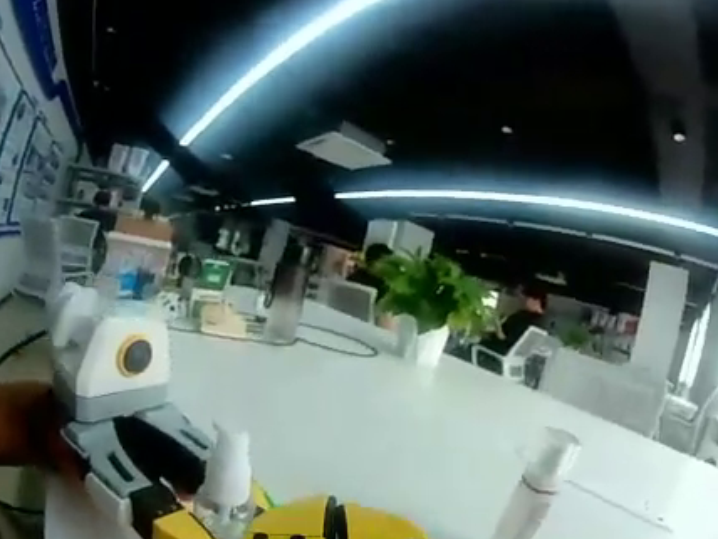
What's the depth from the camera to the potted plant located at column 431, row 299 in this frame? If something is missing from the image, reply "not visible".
That's 92.8 centimeters.
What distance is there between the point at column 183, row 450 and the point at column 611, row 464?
I'd say 69.0 centimeters.
